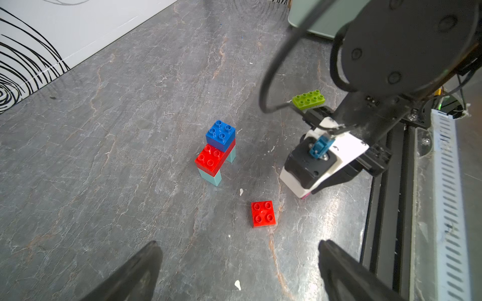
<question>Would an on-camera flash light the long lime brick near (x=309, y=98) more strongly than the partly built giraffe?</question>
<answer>no</answer>
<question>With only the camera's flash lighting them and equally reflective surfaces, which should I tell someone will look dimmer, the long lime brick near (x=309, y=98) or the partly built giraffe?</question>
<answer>the long lime brick</answer>
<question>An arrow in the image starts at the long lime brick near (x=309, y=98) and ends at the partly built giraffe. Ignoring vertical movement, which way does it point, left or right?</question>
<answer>left</answer>
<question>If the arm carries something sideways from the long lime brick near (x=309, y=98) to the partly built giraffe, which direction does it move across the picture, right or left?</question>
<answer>left</answer>
